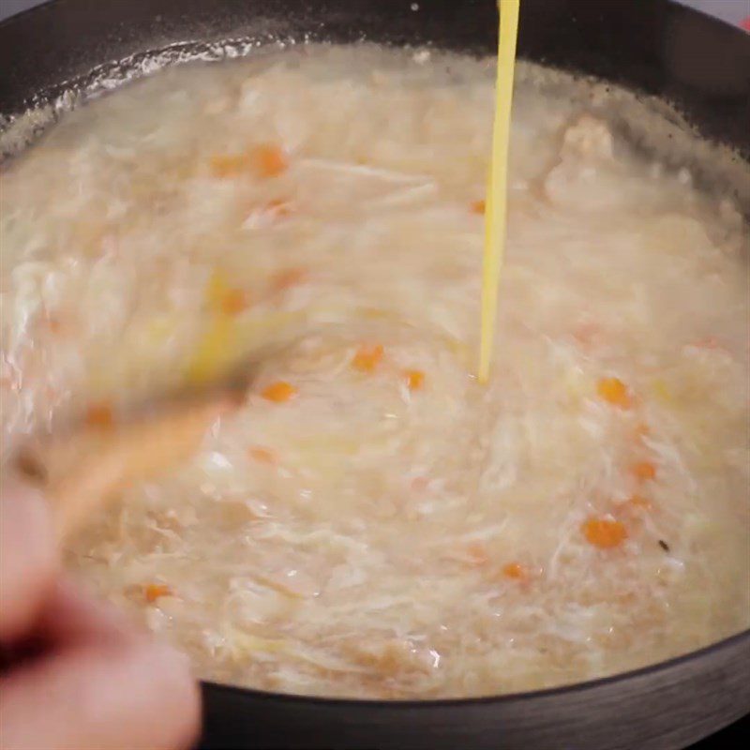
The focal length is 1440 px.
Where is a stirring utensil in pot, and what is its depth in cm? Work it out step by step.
Position in the image: (131, 444)
Edge pixels: (45, 491), (289, 345)
Size in pixels = sqrt((289 - 45)^2 + (491 - 345)^2) = 284 px
True size ≈ 9.0 cm
Depth = focal length * true size / size in pixels = 1440 * 9.0 / 284 = 45.6 cm
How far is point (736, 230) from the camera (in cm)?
53.4
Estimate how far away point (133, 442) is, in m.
0.451
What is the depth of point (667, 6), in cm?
53.7
